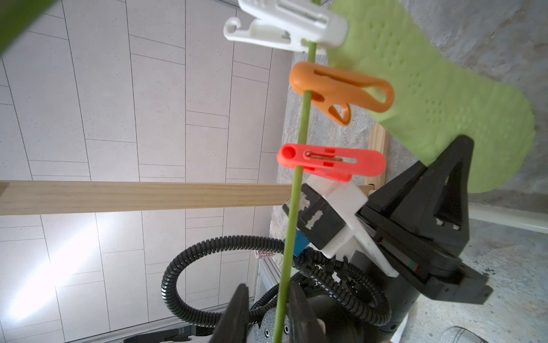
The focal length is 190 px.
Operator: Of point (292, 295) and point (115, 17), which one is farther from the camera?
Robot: Point (115, 17).
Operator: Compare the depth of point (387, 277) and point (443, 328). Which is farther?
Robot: Point (443, 328).
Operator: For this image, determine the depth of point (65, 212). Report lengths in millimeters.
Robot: 169 millimetres.
